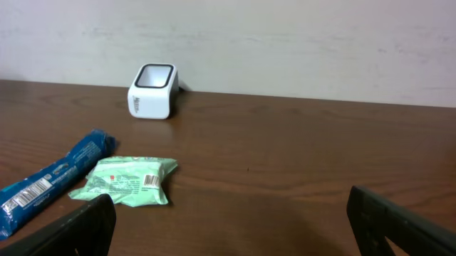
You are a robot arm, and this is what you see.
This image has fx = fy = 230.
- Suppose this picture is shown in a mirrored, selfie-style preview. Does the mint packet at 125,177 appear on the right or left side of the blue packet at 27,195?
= left
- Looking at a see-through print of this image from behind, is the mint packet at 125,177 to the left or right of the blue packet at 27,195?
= left
